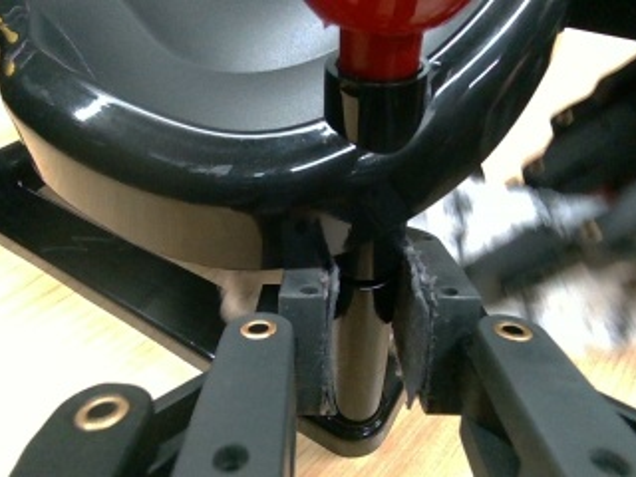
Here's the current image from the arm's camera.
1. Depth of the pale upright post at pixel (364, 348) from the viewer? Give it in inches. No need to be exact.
4 in
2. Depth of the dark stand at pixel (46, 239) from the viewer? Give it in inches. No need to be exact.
9 in
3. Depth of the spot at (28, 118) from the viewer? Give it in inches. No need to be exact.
3 in
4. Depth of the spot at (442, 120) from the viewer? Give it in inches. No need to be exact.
3 in
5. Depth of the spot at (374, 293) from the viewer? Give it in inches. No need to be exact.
4 in
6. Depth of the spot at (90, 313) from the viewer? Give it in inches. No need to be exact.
8 in
